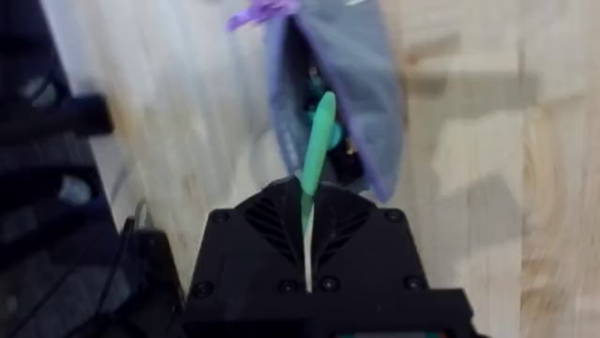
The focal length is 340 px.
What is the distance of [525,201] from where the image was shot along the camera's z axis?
0.310 meters

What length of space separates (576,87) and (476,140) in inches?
3.25

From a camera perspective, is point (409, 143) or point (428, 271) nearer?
point (409, 143)

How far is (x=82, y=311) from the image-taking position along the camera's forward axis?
1.673 metres

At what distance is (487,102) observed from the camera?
0.965 feet

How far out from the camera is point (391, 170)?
0.250 meters

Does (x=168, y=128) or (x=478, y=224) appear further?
(x=168, y=128)

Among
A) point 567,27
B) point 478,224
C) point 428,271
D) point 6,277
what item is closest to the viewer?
point 567,27

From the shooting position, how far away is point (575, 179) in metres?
0.296

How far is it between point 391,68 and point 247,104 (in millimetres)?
154

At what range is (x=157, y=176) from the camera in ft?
1.285

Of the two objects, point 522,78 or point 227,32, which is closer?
point 522,78

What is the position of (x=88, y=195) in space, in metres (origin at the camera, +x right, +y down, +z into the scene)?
(-0.913, 0.134, 1.451)

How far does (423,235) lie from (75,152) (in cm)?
158.8

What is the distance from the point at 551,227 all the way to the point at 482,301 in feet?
0.325

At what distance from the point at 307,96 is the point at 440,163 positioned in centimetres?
13.8

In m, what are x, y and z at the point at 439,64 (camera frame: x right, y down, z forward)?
(0.116, -0.086, 0.294)

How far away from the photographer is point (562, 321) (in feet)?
1.092

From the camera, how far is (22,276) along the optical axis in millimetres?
1702

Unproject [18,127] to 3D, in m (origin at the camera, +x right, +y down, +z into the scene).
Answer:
(-0.252, -0.033, 0.302)

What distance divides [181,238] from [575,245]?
1.326 feet

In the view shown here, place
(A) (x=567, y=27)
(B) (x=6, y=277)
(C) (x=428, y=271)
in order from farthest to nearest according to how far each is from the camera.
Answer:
(B) (x=6, y=277)
(C) (x=428, y=271)
(A) (x=567, y=27)

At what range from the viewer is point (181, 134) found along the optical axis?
0.369m
